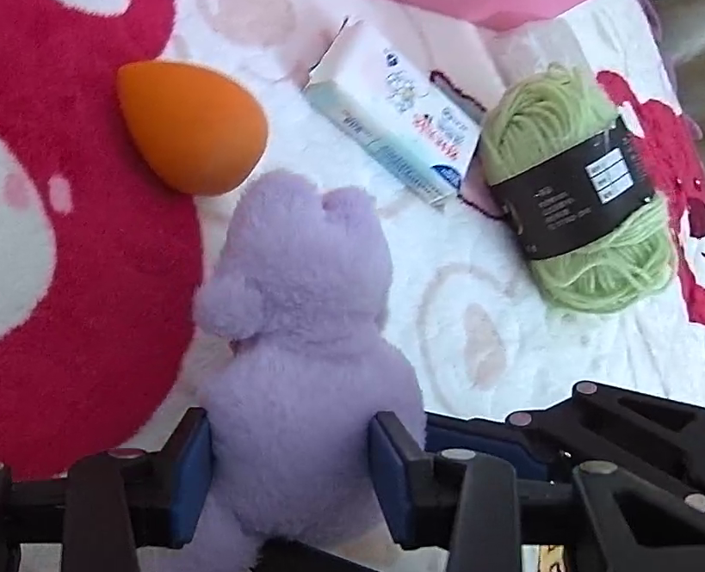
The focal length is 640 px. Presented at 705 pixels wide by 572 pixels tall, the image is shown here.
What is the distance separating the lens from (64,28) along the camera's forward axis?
0.626 feet

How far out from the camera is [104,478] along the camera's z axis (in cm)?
10.3

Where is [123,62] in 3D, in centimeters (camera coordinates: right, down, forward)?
(-7.8, -7.9, 20.5)

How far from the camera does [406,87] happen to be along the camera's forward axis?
274 mm

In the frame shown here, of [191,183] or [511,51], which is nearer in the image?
[191,183]

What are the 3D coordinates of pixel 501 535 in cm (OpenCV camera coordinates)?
(2.3, 3.7, 8.9)

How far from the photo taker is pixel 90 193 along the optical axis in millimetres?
186

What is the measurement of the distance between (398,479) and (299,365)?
4.3cm

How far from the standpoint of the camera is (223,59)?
23.6 centimetres

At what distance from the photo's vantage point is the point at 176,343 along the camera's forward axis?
0.640 feet

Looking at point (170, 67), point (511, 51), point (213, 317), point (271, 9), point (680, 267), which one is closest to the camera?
point (213, 317)

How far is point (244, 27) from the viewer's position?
24.7 centimetres

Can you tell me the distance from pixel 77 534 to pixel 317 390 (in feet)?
0.261

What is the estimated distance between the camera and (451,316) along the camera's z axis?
277 mm

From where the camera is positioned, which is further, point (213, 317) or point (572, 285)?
point (572, 285)

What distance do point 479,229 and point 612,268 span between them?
6.7cm

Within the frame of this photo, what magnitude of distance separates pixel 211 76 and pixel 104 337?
0.294ft

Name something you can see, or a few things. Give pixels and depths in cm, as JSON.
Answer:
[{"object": "purple plush", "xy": [299, 349], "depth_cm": 16.0}]
